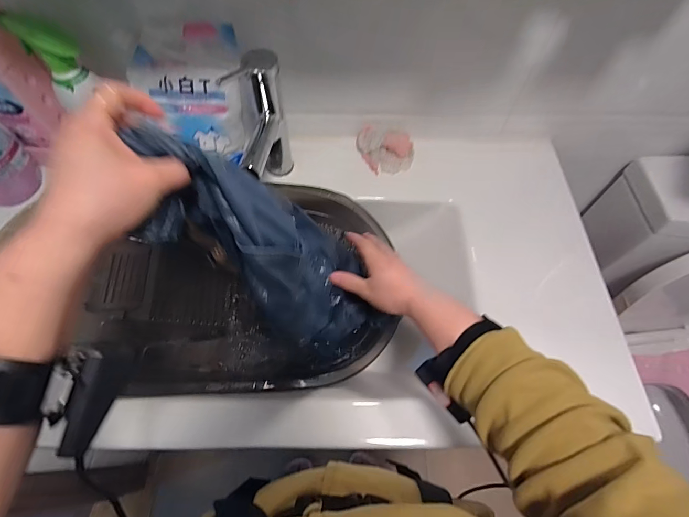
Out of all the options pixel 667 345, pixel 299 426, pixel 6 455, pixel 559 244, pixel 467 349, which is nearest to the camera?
pixel 6 455

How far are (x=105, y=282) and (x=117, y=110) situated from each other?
0.345 m

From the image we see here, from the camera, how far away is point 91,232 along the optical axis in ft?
0.776

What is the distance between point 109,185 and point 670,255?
901 millimetres

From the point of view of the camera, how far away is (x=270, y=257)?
35.2 cm

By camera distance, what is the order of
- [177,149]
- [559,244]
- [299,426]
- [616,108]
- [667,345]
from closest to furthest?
1. [177,149]
2. [299,426]
3. [559,244]
4. [616,108]
5. [667,345]

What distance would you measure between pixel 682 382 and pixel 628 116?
733mm

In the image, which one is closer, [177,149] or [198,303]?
[177,149]

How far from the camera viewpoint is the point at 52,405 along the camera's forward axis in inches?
9.01

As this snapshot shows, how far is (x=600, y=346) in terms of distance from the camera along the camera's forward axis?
1.806 feet

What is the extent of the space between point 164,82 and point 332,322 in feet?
1.429

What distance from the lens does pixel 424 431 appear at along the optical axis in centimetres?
45.7

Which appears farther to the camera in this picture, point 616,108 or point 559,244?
point 616,108

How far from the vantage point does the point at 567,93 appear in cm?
58.7

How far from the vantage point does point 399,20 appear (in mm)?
565

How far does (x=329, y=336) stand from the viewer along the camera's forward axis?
1.645ft

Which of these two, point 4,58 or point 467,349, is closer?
point 467,349

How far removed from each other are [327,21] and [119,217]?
1.539ft

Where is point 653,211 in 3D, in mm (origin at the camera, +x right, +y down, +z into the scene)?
(585, -89, 696)

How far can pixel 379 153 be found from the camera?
65.3 cm

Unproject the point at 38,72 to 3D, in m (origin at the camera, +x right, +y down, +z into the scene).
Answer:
(-0.461, -0.280, 0.553)

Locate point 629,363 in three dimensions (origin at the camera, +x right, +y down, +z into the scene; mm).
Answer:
(388, 142, 500)

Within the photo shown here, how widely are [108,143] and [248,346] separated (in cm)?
36.5
